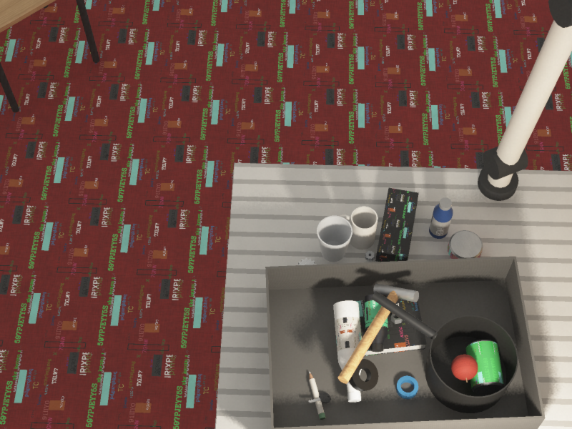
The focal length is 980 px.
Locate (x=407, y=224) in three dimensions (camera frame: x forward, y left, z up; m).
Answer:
(2.465, -0.306, -0.026)

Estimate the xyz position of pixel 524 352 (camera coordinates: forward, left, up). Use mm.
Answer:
(2275, -555, -320)

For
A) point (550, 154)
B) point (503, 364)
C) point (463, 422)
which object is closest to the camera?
point (463, 422)

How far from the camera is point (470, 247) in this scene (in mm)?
2448

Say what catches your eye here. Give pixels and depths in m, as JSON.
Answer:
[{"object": "bottle", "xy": [347, 337], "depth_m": 2.266}, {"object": "key", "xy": [322, 398], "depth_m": 2.272}]

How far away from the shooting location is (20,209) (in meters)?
3.591

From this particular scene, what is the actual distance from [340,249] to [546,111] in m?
1.720

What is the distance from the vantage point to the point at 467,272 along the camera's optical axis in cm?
239.4

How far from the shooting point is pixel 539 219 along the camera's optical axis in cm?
252.7

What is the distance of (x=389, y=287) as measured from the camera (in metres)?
2.332

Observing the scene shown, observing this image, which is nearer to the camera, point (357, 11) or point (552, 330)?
point (552, 330)

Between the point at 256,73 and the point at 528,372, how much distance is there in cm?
201.4

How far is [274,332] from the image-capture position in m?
2.372

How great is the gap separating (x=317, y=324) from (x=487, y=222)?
0.528m

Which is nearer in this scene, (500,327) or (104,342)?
(500,327)

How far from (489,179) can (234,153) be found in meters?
1.383

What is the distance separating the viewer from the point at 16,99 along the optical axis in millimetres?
3845

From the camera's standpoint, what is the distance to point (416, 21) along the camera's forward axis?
13.212 feet
